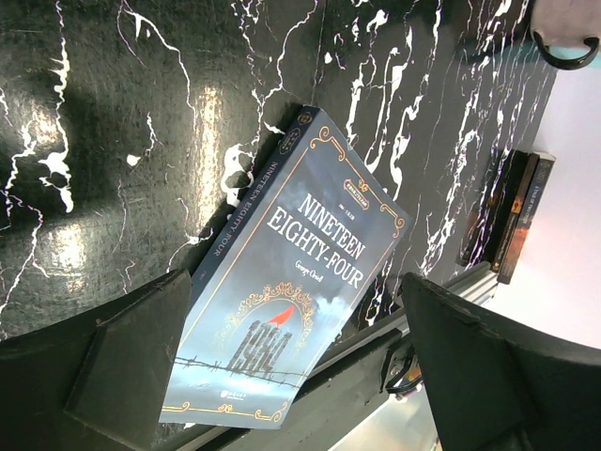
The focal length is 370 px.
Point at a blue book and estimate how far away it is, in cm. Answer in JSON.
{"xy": [293, 262], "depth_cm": 25.0}
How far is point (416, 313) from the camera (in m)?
0.131
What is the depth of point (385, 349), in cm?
45.3
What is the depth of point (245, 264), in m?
0.222
